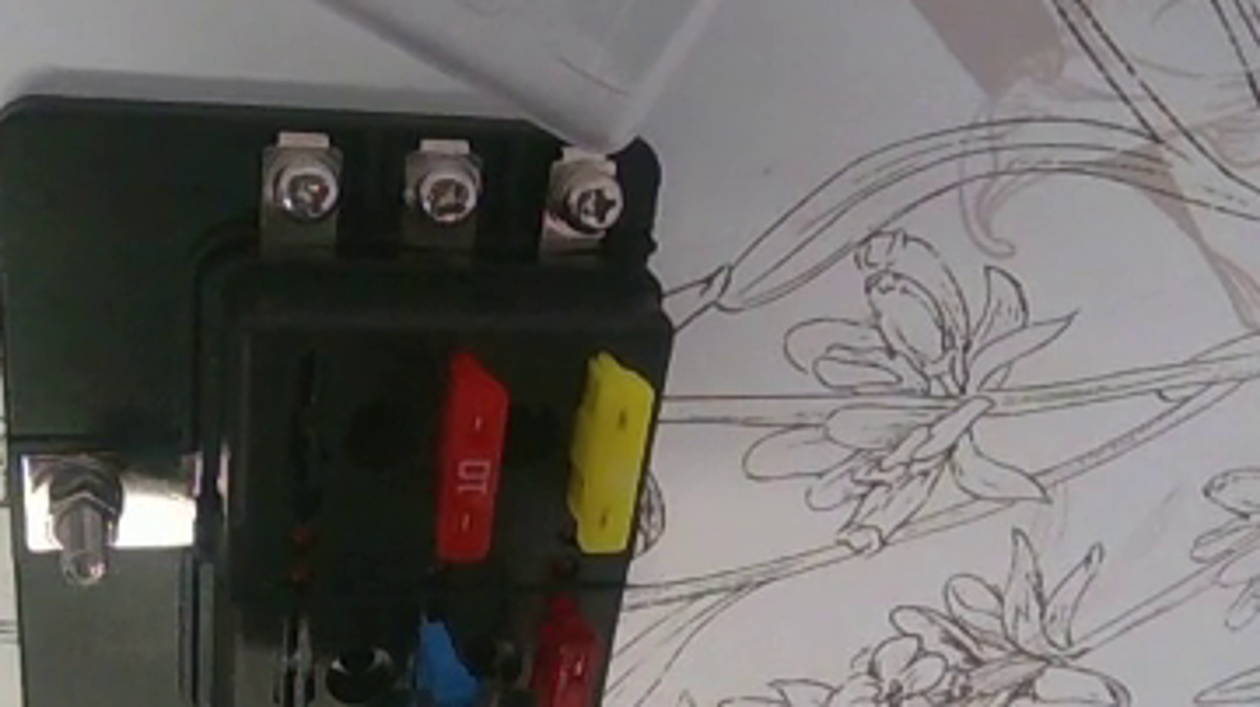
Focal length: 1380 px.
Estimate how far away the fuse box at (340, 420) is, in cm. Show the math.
Actual span ≈ 7.1 cm
Edges: (6, 437), (660, 405)
Span in pixels = √((660 - 6)² + (437 - 405)²) = 655 px
Depth = focal length · actual span / span in pixels = 1380 · 7.1 / 655 = 15.0 cm
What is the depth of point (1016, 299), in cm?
17.8
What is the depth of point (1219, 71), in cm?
16.8
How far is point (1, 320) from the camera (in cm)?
14.4
